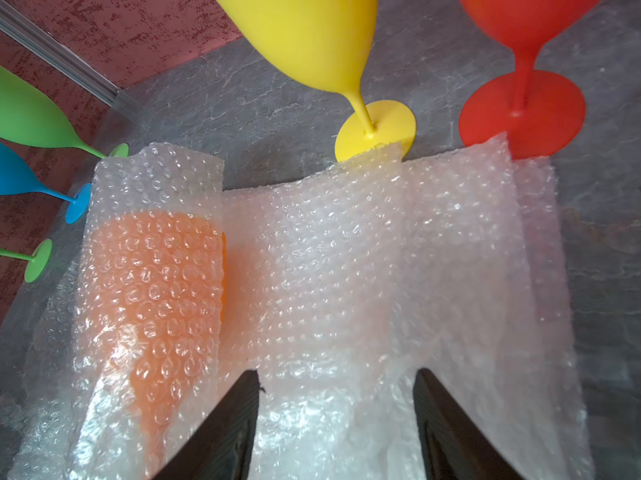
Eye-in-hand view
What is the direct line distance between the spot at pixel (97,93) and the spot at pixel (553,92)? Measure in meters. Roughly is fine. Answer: Somewhere around 0.86 m.
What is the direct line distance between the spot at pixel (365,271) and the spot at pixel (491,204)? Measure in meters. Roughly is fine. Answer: Somewhere around 0.08 m.
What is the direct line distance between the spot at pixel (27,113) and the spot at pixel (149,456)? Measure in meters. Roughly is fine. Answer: Somewhere around 0.46 m.
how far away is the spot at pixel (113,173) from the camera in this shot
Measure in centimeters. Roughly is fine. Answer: Close to 19 cm.
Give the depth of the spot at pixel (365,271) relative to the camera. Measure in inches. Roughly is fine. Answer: That's 7 in.
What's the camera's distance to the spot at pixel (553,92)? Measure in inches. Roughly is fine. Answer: Maybe 7 in.
